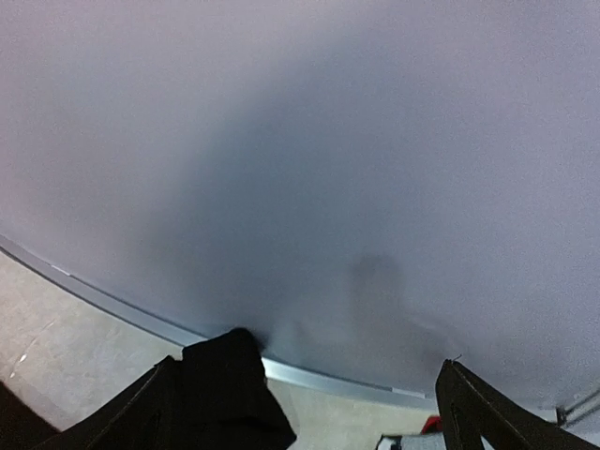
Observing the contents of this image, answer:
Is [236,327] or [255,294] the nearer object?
[255,294]

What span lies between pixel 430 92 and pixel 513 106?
0.05 meters

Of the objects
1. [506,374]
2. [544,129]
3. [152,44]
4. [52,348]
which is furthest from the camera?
[52,348]

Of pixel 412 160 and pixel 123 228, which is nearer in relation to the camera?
pixel 412 160

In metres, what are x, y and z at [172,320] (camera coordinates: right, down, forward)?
(-0.157, 0.116, 0.354)

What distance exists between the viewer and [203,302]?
0.31m

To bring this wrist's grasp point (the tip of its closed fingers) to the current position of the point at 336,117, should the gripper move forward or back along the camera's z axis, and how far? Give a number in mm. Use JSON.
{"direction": "forward", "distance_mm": 73}

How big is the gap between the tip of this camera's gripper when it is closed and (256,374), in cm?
21.4

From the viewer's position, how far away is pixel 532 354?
0.24 meters

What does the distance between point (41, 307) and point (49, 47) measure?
34.2 centimetres

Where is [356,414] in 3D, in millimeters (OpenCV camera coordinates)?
(59, 206, 300)

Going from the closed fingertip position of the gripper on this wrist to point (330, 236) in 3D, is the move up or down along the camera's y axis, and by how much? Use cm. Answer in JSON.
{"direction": "up", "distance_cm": 4.4}

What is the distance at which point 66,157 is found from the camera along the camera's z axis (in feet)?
0.79

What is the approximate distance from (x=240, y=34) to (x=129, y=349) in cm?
34.8

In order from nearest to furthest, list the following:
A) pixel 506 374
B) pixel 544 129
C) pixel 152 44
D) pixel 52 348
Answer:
pixel 544 129 → pixel 152 44 → pixel 506 374 → pixel 52 348

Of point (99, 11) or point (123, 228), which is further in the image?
point (123, 228)

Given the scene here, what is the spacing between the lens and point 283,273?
25.0 centimetres

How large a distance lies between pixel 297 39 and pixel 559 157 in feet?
0.53

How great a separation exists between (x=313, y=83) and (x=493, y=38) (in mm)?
97

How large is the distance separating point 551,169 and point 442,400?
0.481ft

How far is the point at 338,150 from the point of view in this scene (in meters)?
0.18

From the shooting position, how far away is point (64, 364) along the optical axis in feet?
0.93

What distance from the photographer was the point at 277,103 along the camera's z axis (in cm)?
17.0

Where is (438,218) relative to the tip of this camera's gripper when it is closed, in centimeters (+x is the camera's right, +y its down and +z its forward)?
(8.4, -5.6, 9.4)

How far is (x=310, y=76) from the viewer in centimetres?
15.6

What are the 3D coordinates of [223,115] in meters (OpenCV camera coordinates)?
(-0.047, -0.065, 0.182)

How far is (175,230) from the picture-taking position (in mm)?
253
